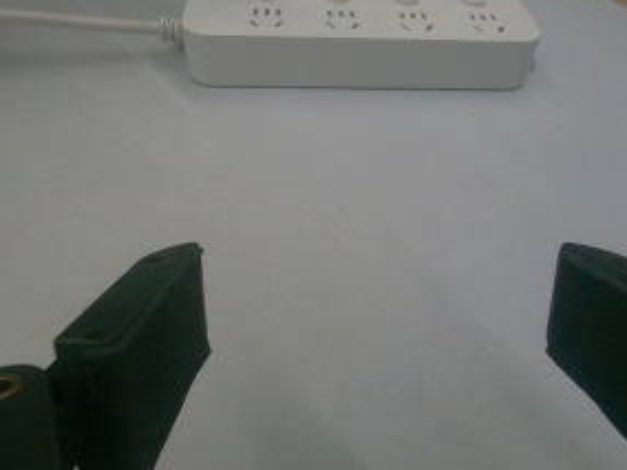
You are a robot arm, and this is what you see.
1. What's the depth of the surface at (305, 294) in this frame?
Around 0.183m.
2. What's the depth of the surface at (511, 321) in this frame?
Around 0.178m.
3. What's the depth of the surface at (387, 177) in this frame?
Around 0.229m.
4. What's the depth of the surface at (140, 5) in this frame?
Around 0.336m.
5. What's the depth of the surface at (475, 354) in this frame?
Around 0.168m.
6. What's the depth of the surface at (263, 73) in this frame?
Around 0.269m.
